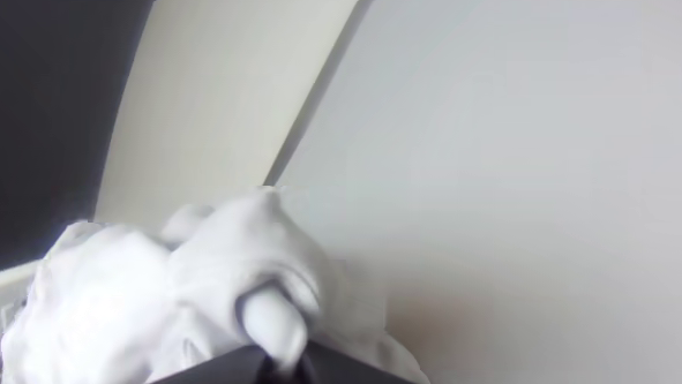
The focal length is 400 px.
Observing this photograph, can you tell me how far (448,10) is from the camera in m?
0.599

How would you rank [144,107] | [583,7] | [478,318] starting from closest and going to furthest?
1. [583,7]
2. [478,318]
3. [144,107]

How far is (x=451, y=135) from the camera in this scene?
624 millimetres

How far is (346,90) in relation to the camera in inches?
27.72

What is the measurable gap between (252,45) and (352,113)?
0.274 metres

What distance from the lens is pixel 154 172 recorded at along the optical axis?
3.205ft

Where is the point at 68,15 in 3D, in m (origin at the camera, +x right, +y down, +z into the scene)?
(-0.615, -0.451, 0.717)

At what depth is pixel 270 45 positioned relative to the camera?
0.762 metres

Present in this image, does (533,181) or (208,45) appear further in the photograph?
(208,45)

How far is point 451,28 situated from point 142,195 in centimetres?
88.5

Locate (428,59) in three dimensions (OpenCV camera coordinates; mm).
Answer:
(149, -221, 627)

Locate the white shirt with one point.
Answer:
(102, 303)

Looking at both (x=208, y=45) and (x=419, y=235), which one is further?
(x=208, y=45)

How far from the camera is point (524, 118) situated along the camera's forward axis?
1.848ft

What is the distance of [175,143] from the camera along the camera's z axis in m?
0.924

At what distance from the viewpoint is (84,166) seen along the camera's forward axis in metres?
1.007

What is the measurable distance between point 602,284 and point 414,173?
363 millimetres

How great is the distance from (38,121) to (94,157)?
0.796 feet
